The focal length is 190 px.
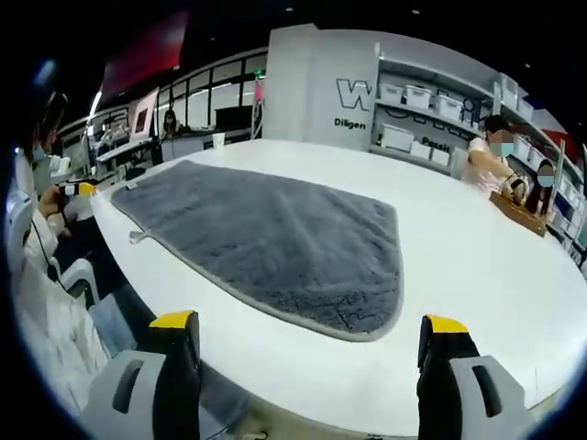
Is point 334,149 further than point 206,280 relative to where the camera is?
Yes

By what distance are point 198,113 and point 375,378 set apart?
18.753ft

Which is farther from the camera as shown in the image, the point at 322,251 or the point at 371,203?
the point at 371,203

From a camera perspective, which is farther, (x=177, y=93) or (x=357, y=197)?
(x=177, y=93)

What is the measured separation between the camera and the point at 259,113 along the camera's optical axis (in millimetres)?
2570

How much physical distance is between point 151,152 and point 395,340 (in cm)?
118.7

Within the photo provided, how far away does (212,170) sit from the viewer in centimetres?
52.1

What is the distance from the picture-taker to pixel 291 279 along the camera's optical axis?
0.20 meters

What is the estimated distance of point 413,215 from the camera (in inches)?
14.56

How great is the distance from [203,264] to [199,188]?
27.0 cm

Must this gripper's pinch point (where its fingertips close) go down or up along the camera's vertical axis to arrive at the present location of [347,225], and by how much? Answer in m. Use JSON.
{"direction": "up", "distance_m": 0.059}

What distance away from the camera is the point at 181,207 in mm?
325

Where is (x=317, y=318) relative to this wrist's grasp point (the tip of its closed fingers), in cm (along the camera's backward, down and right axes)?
(-3.5, 2.7, 0.2)

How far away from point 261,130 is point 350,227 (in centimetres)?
307.4

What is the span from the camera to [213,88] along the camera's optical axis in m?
3.47

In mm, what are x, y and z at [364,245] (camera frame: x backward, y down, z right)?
(-260, 24, 85)

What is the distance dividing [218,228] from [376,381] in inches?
10.84

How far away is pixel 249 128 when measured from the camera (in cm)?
274.4

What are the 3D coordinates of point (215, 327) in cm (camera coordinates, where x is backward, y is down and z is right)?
(-14.5, 8.9, -7.9)

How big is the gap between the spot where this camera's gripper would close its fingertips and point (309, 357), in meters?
0.05

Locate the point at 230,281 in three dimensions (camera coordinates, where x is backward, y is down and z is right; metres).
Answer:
(-0.192, 0.057, -0.077)

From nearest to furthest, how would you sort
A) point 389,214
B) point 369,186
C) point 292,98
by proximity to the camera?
point 389,214, point 369,186, point 292,98

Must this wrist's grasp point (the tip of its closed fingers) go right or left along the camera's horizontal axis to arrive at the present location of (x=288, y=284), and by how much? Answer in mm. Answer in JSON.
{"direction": "left", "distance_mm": 27}

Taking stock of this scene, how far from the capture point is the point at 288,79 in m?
2.29

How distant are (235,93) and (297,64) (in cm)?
197.7

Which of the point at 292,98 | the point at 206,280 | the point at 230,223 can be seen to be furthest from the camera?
the point at 292,98

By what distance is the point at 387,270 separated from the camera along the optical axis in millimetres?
217
